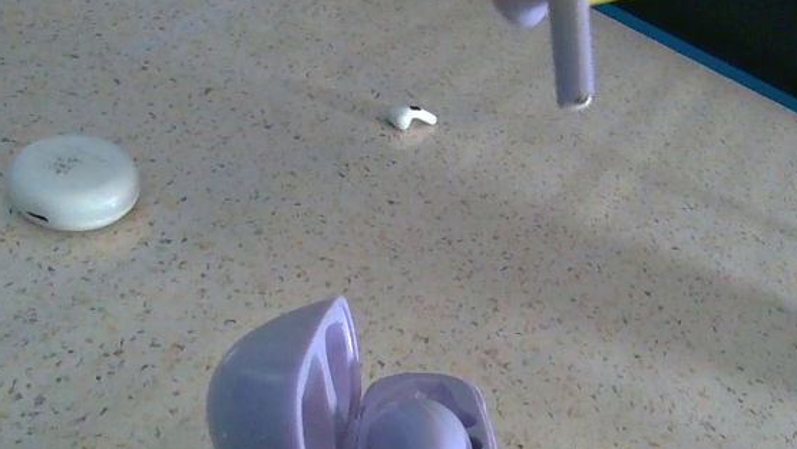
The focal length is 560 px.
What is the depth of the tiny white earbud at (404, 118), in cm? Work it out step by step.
Actual size ≈ 3.1 cm
Opposite edges: (387, 118), (436, 118)
Size in pixels = 436 − 387 = 49 px
Distance from the camera = focal length × actual size ÷ size in pixels = 560 × 3.1 ÷ 49 = 35.4 cm
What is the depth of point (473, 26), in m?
0.45
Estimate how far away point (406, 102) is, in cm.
35.8
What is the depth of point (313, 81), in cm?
34.8
